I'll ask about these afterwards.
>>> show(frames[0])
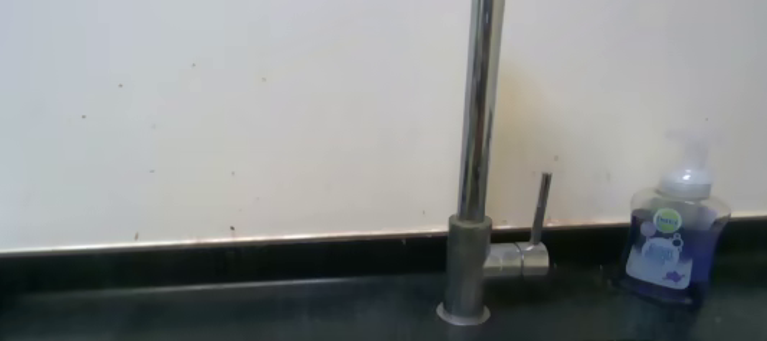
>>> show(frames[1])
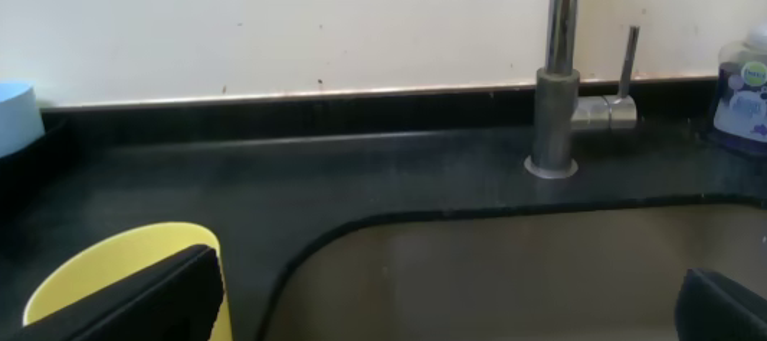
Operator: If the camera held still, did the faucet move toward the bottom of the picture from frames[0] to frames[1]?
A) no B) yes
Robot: A
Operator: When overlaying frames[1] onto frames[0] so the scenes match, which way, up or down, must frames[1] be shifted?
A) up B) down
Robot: B
